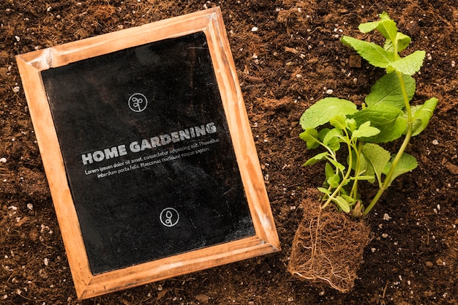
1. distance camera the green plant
52 cm
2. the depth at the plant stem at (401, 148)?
55 cm
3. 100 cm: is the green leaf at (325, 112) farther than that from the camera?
no
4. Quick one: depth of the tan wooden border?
57 cm
